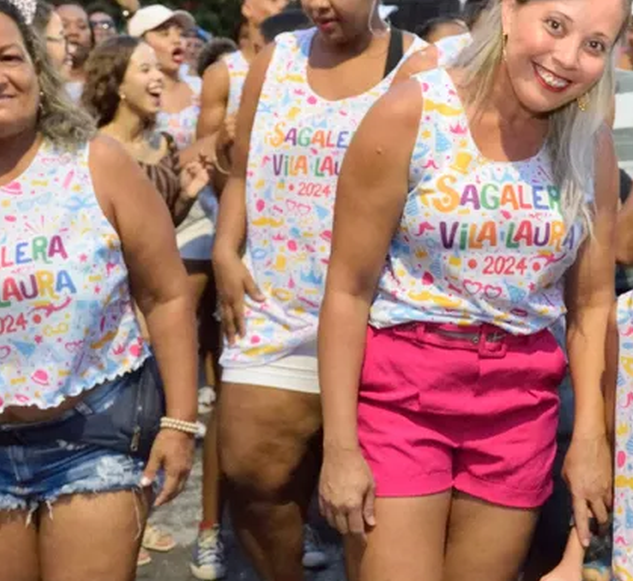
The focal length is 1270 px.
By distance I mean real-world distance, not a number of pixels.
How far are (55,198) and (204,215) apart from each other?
9.06 ft

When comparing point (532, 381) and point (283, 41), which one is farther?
point (283, 41)

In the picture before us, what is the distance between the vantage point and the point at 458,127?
8.29 ft

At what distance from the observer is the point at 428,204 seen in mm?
2518

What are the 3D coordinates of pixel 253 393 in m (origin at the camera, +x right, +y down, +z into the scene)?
(-0.18, 0.29, 3.57)

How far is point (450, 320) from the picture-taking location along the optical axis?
257cm

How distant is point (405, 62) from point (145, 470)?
51.4 inches

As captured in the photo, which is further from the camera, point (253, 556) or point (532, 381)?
point (253, 556)

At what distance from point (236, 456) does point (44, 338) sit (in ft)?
3.49

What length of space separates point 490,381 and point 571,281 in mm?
319

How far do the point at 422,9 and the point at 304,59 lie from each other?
15485mm

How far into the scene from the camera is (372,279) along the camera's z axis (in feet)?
8.55

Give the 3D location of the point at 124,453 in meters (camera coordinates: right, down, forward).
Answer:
(-0.42, 0.36, 2.76)

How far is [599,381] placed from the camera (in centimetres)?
270

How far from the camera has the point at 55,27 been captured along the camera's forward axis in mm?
4830

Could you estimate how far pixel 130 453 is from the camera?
109 inches

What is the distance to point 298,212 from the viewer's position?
349 centimetres

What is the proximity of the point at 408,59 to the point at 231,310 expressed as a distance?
2.86 ft

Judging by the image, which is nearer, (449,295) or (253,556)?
(449,295)

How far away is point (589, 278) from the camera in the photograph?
8.98 ft

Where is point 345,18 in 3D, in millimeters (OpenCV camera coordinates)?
(77, -736, 3494)
